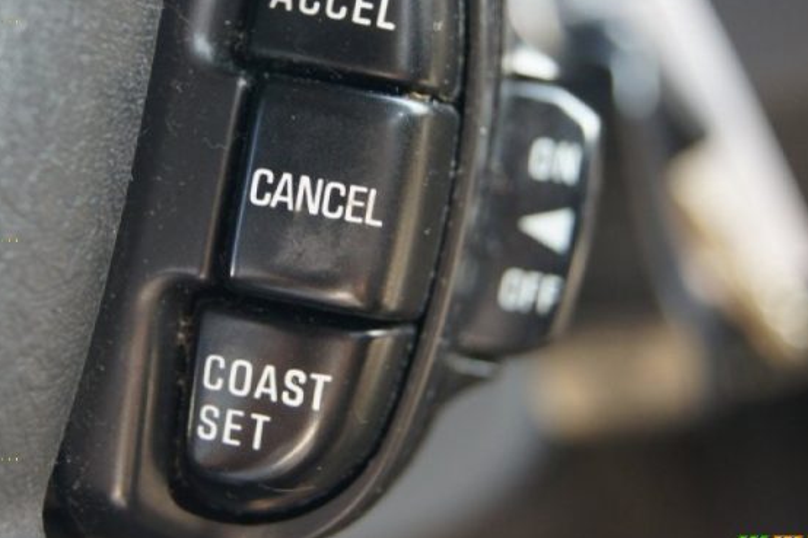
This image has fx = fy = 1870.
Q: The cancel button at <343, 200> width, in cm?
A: 1.8 cm.
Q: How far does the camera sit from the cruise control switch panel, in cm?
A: 15.4 cm.
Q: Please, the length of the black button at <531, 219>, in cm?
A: 2.6 cm.
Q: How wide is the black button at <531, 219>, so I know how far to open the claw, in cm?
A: 1.0 cm.
